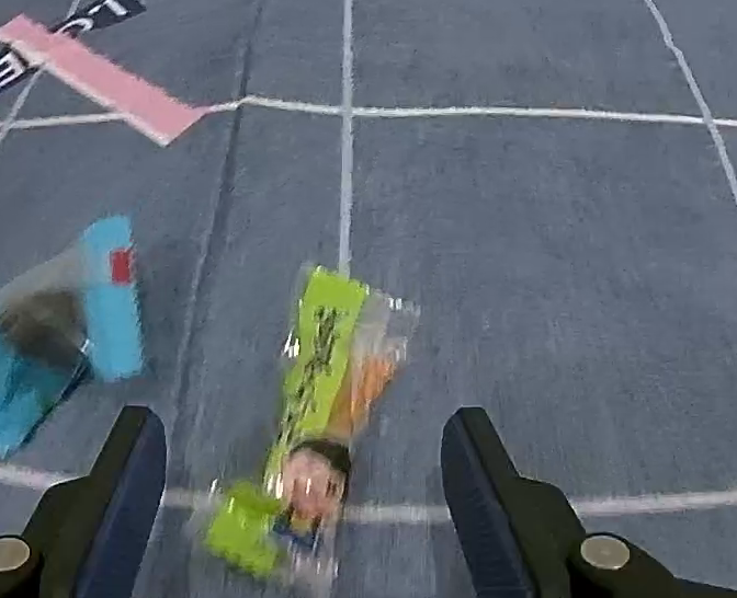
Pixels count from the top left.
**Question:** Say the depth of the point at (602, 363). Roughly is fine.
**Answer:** It's 6 in away.

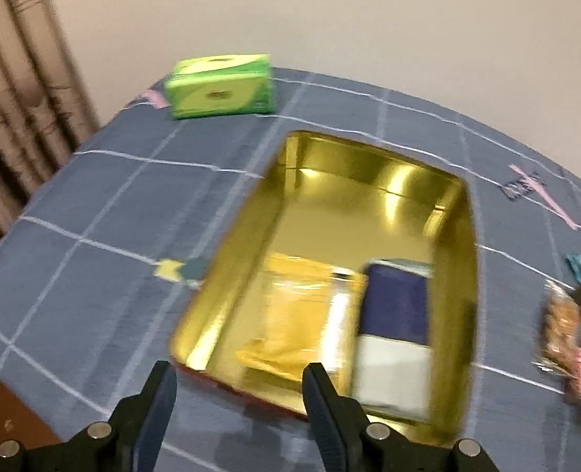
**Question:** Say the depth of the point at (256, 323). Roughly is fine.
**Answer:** It's 9 in away.

